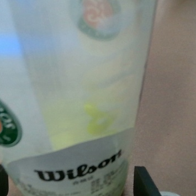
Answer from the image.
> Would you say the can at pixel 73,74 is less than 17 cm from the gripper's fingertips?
Yep.
